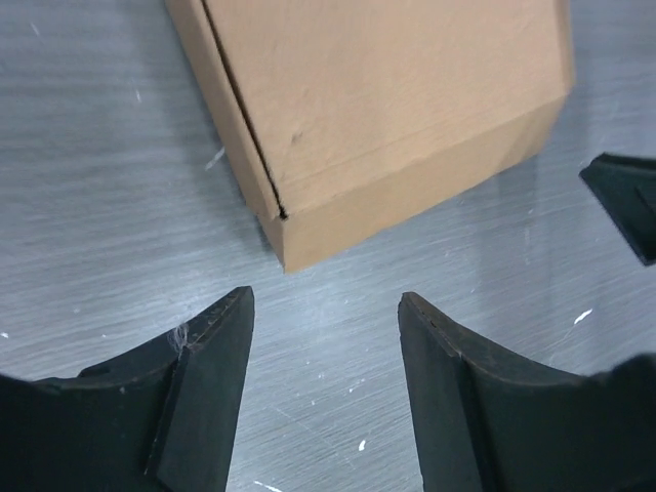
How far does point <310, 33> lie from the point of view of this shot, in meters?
0.210 m from the camera.

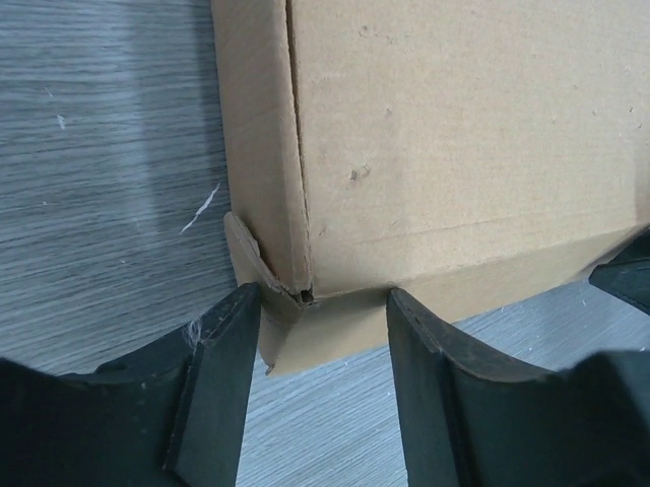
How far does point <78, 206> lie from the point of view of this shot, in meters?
0.141 m from the camera.

